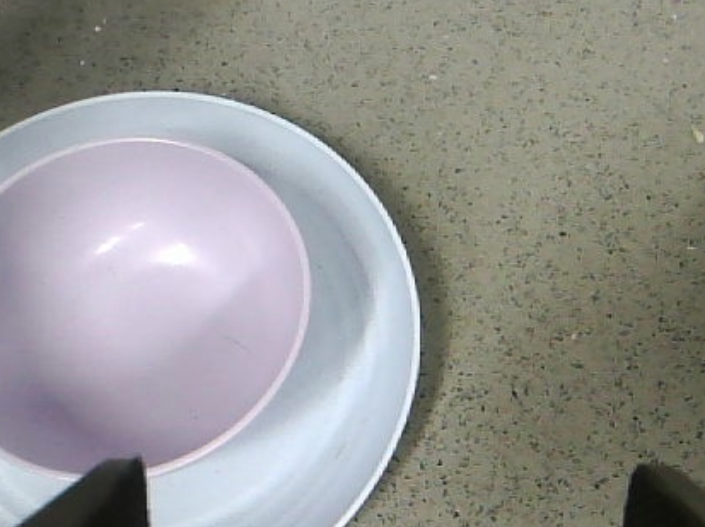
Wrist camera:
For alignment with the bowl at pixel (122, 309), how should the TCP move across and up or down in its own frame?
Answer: 0.108 m left / 0.052 m down.
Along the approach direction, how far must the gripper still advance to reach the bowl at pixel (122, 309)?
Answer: 0.221 m.
